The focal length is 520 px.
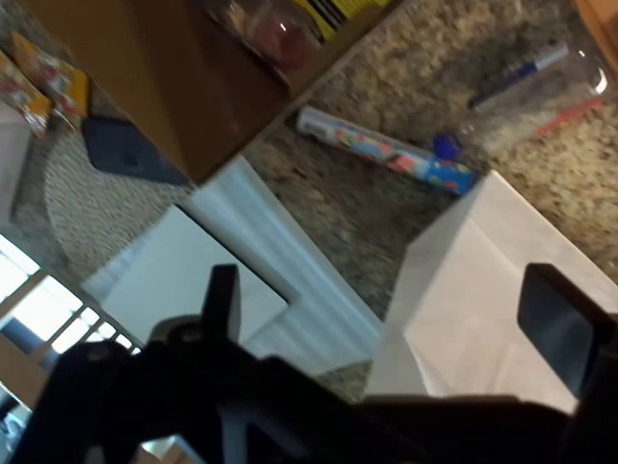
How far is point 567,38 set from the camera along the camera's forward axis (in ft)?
1.753

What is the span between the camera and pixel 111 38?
469 millimetres

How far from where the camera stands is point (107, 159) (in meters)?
0.685

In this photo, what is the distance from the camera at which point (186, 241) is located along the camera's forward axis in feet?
2.327

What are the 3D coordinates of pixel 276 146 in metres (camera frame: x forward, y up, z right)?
(0.619, 0.102, -0.039)

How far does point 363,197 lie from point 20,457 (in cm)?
61.2

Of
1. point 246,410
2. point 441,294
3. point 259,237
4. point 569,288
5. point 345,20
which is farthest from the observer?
point 259,237

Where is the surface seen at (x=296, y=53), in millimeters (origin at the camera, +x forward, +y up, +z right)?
(589, 201, -14)

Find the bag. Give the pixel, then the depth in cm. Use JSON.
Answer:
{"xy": [490, 285], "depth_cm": 44.5}

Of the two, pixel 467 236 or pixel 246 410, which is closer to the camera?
pixel 246 410

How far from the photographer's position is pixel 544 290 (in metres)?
0.150

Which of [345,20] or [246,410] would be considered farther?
[345,20]

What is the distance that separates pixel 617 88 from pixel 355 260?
0.327 metres

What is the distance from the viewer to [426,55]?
0.587 m

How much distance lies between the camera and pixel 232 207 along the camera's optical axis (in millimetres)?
649

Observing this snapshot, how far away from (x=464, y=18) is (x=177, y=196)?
400mm

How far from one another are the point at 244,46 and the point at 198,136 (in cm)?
18.4

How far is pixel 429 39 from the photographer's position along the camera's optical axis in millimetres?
577
